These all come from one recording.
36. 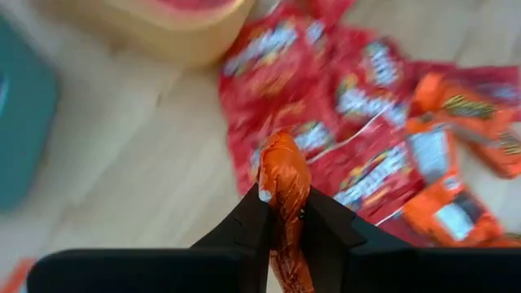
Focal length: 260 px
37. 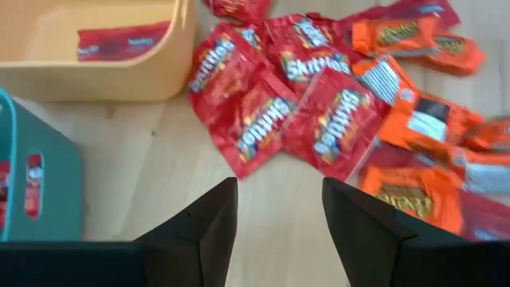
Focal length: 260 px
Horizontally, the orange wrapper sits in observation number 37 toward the right.
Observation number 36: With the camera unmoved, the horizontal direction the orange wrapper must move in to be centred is left.
